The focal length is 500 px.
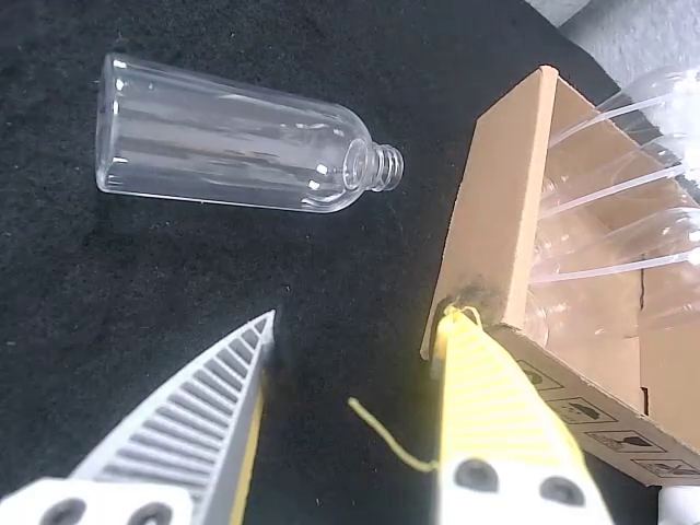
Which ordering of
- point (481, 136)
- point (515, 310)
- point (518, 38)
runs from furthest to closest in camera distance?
point (518, 38) → point (481, 136) → point (515, 310)

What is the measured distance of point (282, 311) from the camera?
18.5 centimetres

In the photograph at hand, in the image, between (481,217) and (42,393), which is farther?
(481,217)

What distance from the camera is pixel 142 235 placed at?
0.557 feet

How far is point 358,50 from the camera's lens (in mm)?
257

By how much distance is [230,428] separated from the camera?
93 millimetres

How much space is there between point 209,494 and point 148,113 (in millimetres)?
109

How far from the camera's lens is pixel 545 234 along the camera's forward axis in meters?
0.28

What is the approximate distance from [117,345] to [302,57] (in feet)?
0.51

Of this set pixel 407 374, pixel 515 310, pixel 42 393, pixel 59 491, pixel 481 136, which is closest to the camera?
pixel 59 491

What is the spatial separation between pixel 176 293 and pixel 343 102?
125mm

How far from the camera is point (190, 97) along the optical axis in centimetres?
15.5

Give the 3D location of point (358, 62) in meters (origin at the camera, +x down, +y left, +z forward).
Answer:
(-0.098, -0.010, 0.254)

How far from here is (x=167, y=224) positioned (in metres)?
0.17

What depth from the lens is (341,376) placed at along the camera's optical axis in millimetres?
188

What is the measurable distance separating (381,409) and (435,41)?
0.707 ft

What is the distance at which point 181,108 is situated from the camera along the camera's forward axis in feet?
0.50

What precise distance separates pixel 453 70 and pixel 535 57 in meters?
0.09

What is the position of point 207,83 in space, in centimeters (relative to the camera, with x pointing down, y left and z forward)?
(-5.6, 4.3, 16.3)

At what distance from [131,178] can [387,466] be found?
134 mm

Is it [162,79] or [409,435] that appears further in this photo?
[409,435]

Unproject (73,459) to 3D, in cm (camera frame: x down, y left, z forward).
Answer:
(5.7, 7.4, 13.9)

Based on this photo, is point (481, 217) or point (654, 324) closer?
point (481, 217)
